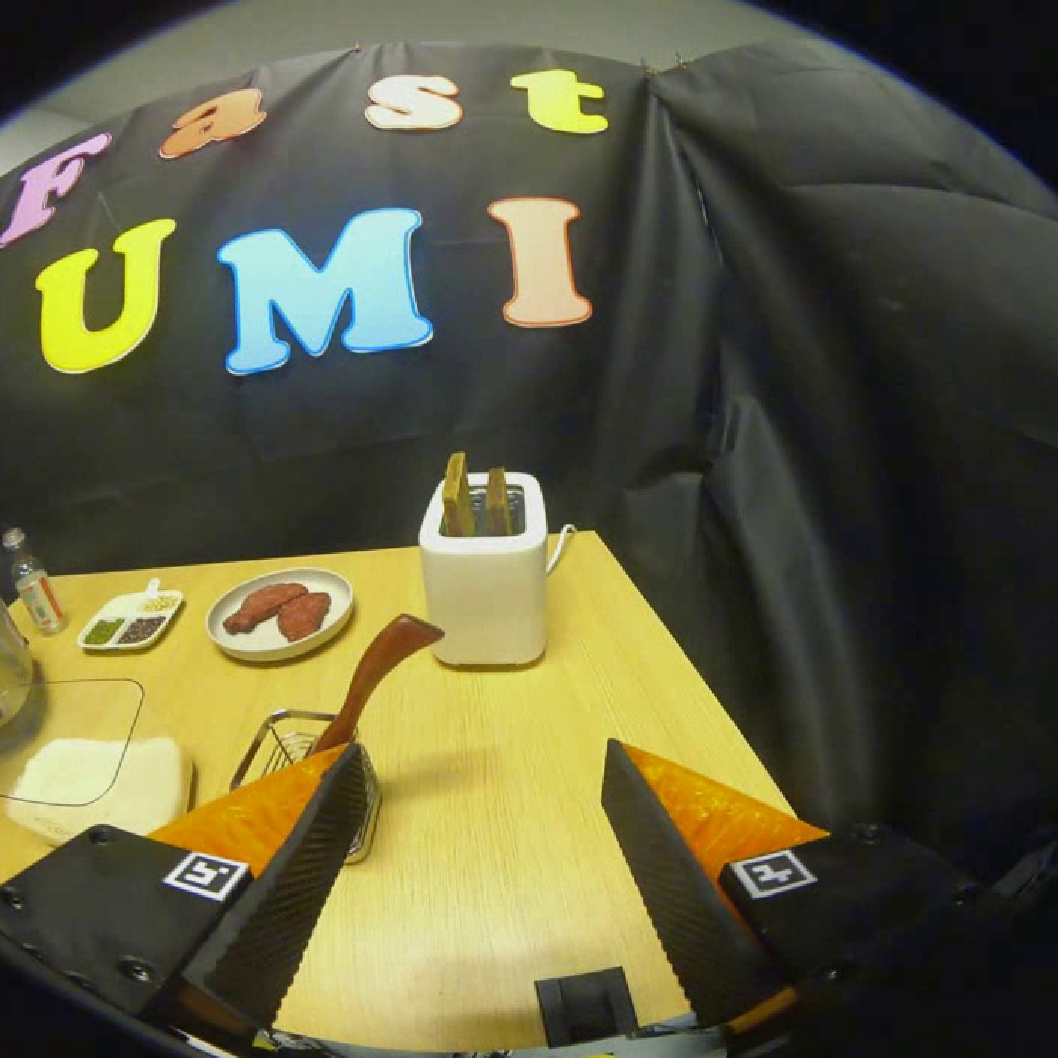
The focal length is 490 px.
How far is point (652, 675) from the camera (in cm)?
47.8
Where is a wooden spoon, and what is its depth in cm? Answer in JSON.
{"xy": [403, 636], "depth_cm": 29.5}
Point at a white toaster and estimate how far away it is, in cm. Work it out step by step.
Pixel: (485, 571)
Edges: (423, 568), (545, 568)
Size in pixels = 545 − 423 = 122 px
Real size ≈ 11.7 cm
Depth = focal length × real size ÷ size in pixels = 490 × 11.7 ÷ 122 = 47.0 cm
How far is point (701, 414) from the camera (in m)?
0.899
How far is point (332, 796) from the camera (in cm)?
11.1
